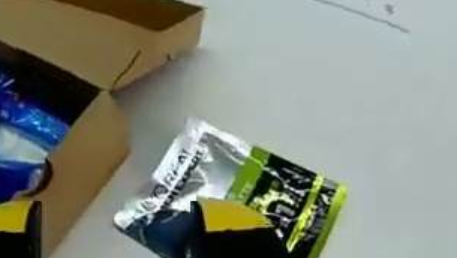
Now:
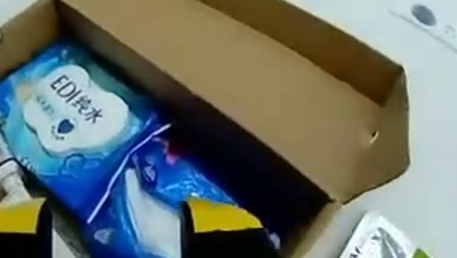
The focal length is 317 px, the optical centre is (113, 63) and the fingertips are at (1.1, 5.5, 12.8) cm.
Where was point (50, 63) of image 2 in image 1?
out of view
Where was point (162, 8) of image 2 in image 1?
[17, 7]
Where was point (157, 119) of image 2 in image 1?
[7, 78]
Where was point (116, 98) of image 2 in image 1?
out of view
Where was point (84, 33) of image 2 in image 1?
out of view
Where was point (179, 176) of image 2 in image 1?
[26, 113]
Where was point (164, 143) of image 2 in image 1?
[14, 94]
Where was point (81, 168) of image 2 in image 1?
out of view
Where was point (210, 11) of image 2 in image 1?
[53, 3]
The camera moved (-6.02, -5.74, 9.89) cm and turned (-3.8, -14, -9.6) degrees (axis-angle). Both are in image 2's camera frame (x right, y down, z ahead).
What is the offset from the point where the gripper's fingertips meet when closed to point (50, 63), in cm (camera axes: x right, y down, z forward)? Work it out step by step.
Match in image 1: out of view, so can't triangulate
Depth by eye: about 31.5 cm
Right of the camera = (x - centre x) * depth / focal length = (50 - 113) * 31.5 / 317 = -6.3 cm
Down from the camera = (y - centre y) * depth / focal length = (63 - 63) * 31.5 / 317 = 0.0 cm
Offset = (right, down, depth) - fingertips = (-6.3, 0.0, 31.5) - (1.1, 5.5, 12.8) = (-7.4, -5.5, 18.7) cm
Between the fingers? no
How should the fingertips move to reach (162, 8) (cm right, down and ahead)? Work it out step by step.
Match in image 1: (17, 7)
Lens distortion: too large to triangulate
Depth by eye: about 30.4 cm
Right of the camera: about 4.8 cm
Down from the camera: about -5.4 cm
Offset = (right, down, depth) - fingertips = (4.8, -5.4, 30.4) - (1.1, 5.5, 12.8) = (3.7, -10.9, 17.6) cm
Between the fingers? no
